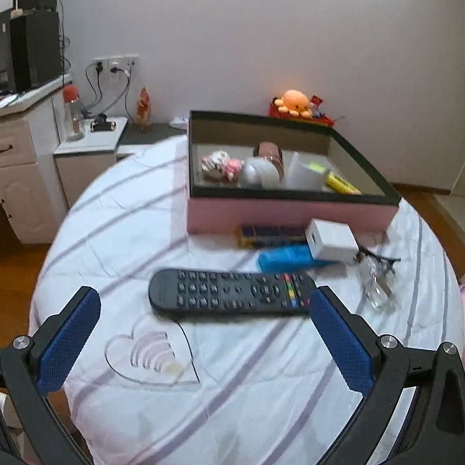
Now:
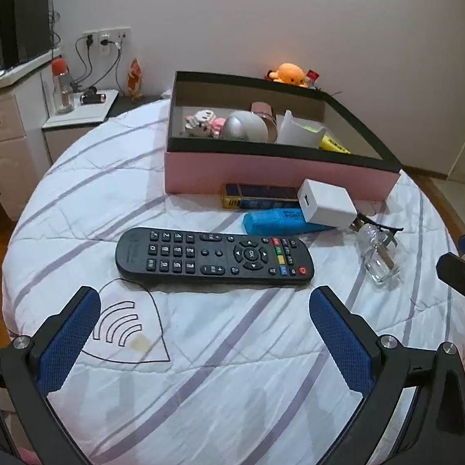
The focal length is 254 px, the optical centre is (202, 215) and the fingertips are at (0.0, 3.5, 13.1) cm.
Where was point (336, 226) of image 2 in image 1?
[340, 260]
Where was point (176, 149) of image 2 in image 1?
[198, 195]
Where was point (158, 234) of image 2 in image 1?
[185, 273]
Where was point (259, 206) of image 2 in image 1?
[271, 244]
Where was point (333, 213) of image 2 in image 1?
[337, 250]
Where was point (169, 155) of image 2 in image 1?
[191, 201]
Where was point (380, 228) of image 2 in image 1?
[380, 259]
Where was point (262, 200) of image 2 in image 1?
[274, 240]
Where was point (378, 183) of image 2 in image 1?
[379, 216]
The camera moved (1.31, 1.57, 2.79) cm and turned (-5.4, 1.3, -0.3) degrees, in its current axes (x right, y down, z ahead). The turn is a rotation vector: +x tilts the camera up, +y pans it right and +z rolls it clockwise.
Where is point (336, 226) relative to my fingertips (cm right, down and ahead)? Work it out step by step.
Match in image 1: (340, 260)
Lens distortion: too large to triangulate
Depth: about 21.6 cm
Right of the camera: about 12.6 cm
Down from the camera: about 1.0 cm
From the fingertips = (right, down, depth) - fingertips = (12.6, 1.0, 21.6) - (0.0, 3.5, 13.1) = (12.6, -2.5, 8.5) cm
Is that point where the fingertips would close? no
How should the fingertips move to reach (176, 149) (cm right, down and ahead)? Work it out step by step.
Match in image 1: (198, 195)
Lens distortion: too large to triangulate
Depth: about 21.2 cm
Right of the camera: about -2.2 cm
Down from the camera: about -5.7 cm
From the fingertips = (right, down, depth) - fingertips = (-2.2, -5.7, 21.2) - (0.0, 3.5, 13.1) = (-2.2, -9.2, 8.1) cm
Is that point where the fingertips would close? no
